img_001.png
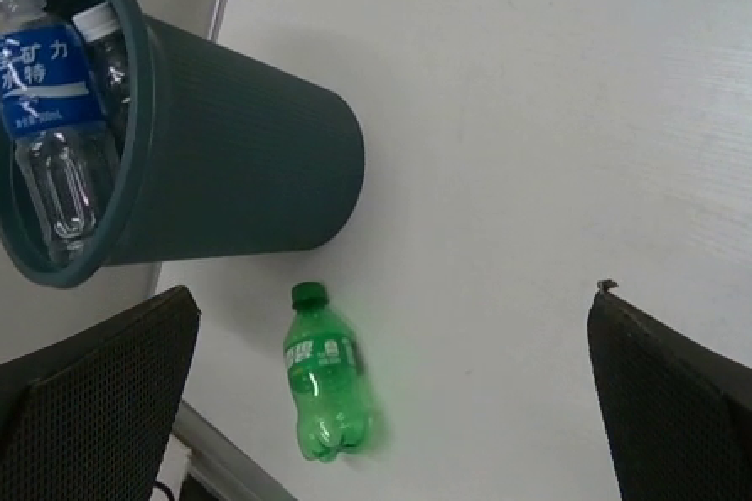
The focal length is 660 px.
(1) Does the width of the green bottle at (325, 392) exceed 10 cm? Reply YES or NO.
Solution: NO
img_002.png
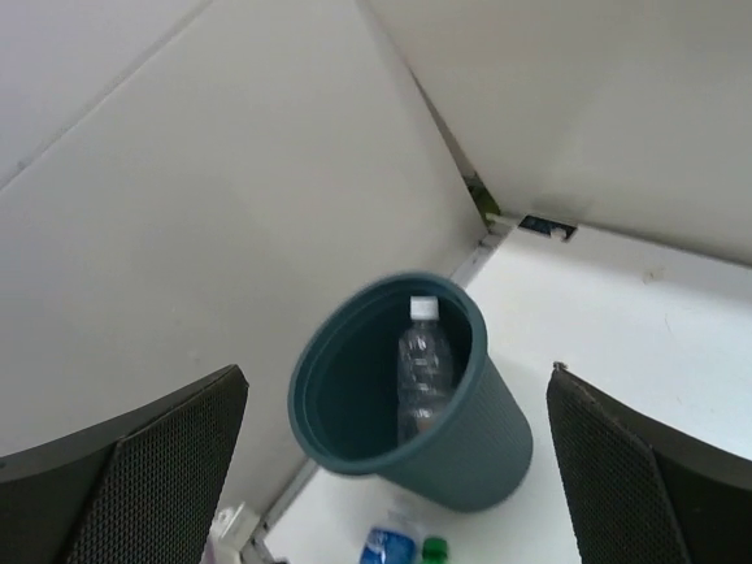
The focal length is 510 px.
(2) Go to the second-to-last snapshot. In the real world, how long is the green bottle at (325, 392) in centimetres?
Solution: 15.7 cm
